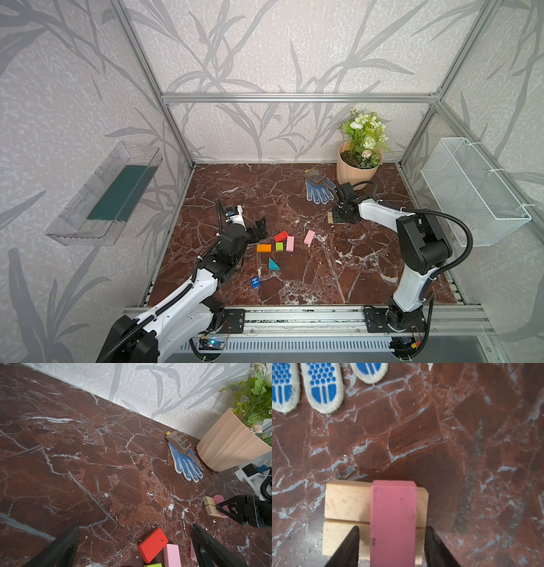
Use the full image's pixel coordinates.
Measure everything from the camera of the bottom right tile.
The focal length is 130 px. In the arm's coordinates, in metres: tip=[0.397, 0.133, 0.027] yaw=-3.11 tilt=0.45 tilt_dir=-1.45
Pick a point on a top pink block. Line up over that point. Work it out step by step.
Top pink block: pixel (393, 510)
Spot straight below the gripper: (389, 532)
Gap right in the image ~ 0.004 m
Gap up in the image ~ 0.019 m
Image right, in the arm's axes = (cos(yaw), sin(yaw)) = (cos(-3.11), sin(-3.11)) = (-1.000, -0.032)
Image up, in the arm's axes = (-sin(yaw), cos(yaw)) = (0.032, -1.000)
Move = gap right * image right + gap up * image up = 0.004 * (-1.000, -0.032) + 0.019 * (0.032, -1.000) = (-0.003, -0.019) m
New position = tip + move = (0.397, 0.133) + (-0.003, -0.019) = (0.394, 0.114) m
Length of the move = sqrt((-0.003)**2 + (-0.019)**2) = 0.019 m
Lined up before moving (within 0.02 m)? 0.019 < 0.02, so yes
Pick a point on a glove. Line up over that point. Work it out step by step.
Glove: pixel (320, 376)
Spot straight below the gripper: (389, 532)
Gap right in the image ~ -0.054 m
Gap up in the image ~ 0.107 m
Image right, in the arm's axes = (cos(yaw), sin(yaw)) = (cos(-3.11), sin(-3.11)) = (-1.000, -0.032)
Image up, in the arm's axes = (-sin(yaw), cos(yaw)) = (0.032, -1.000)
Move = gap right * image right + gap up * image up = -0.054 * (-1.000, -0.032) + 0.107 * (0.032, -1.000) = (0.057, -0.105) m
New position = tip + move = (0.397, 0.133) + (0.057, -0.105) = (0.454, 0.028) m
Length of the move = sqrt(0.057**2 + (-0.105)**2) = 0.119 m
Lined up before moving (within 0.02 m)? 0.119 >= 0.02, so no
